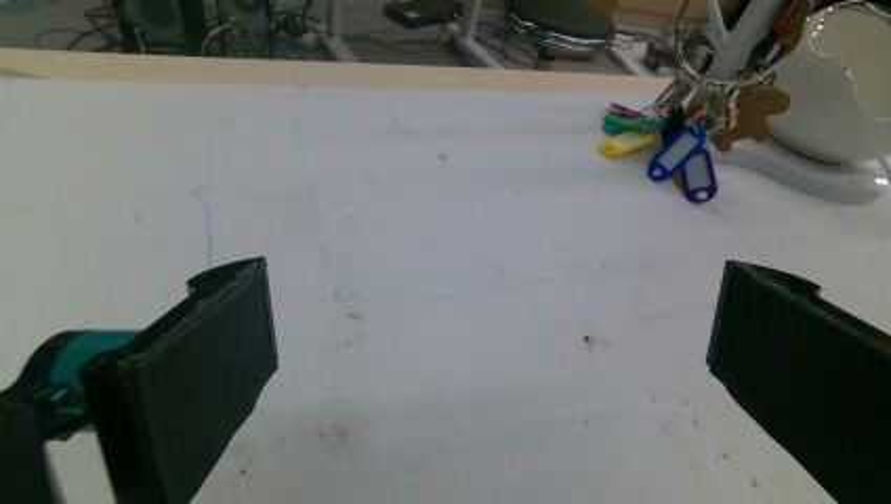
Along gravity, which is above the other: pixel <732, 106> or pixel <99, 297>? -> Pixel <732, 106> is higher.
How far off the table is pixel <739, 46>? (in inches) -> It's 3.6 inches up.
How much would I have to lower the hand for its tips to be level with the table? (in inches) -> The drop is 3.7 inches.
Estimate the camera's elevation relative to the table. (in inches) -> It's 7.0 inches up.
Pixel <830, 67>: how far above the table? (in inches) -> It's 3.4 inches up.
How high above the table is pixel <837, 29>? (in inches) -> Its height is 3.8 inches.
